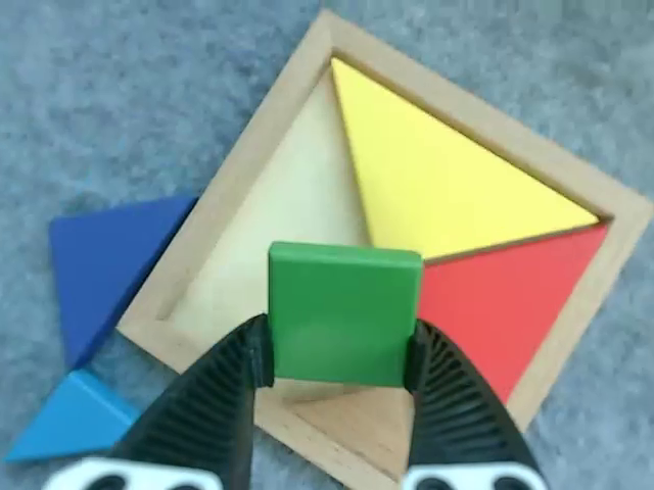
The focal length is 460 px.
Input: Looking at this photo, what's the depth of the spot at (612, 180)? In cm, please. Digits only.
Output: 14.3
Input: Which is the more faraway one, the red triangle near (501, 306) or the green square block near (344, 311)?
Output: red triangle
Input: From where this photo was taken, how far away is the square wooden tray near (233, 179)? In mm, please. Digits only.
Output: 146
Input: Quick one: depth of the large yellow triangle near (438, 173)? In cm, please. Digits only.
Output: 14.4
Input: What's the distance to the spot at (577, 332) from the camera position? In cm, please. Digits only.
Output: 13.8
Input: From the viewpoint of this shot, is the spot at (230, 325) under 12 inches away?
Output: Yes
